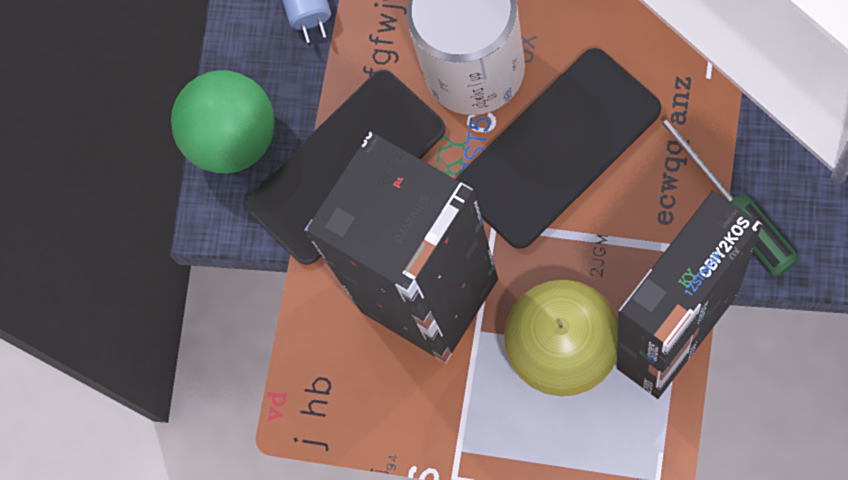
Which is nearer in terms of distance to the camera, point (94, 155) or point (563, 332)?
point (563, 332)

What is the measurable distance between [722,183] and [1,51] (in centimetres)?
68.1

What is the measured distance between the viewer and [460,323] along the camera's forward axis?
1048mm

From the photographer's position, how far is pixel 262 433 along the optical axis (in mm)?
1078

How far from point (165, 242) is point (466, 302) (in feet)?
3.15

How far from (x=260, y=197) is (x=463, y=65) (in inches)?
7.48

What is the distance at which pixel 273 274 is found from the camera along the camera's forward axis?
2.02 metres

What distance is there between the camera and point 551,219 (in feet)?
3.57

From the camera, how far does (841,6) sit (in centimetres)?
91.6

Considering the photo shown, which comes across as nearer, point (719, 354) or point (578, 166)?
point (578, 166)

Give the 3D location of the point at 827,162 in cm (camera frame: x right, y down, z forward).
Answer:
(28.1, -5.4, 107.6)

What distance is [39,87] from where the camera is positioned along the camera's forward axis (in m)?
1.49

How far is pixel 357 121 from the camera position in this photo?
3.683 ft

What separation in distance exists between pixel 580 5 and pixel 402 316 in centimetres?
29.9

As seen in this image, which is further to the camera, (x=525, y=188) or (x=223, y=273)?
(x=223, y=273)

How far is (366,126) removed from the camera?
1121 millimetres

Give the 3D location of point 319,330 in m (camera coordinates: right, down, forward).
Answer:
(-0.074, 0.064, 1.093)
